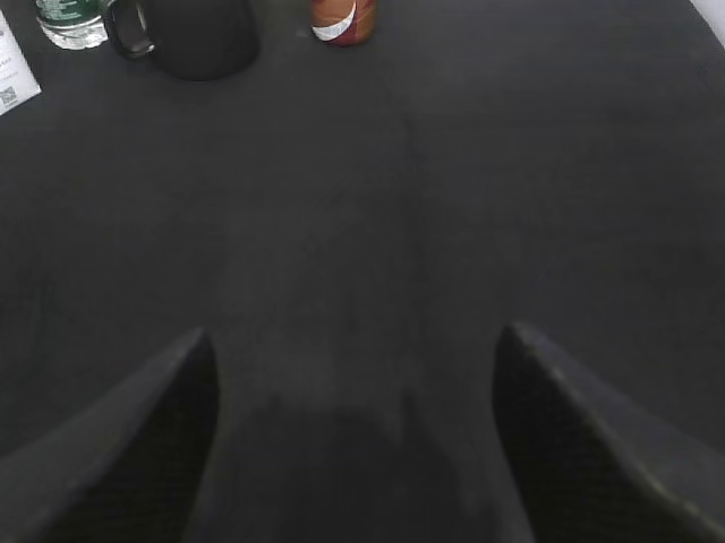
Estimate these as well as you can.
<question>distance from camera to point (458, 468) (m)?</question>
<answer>Approx. 0.247 metres.</answer>
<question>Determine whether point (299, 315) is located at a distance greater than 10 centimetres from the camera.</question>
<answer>Yep.</answer>
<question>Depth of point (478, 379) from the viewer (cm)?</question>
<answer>Approx. 27.3 centimetres.</answer>
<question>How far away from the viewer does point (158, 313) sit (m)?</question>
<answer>Approx. 0.307 metres.</answer>
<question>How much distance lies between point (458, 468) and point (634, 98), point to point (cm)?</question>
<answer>Approx. 30.3 centimetres.</answer>
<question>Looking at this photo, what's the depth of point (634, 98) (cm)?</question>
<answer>Approx. 40.5 centimetres.</answer>
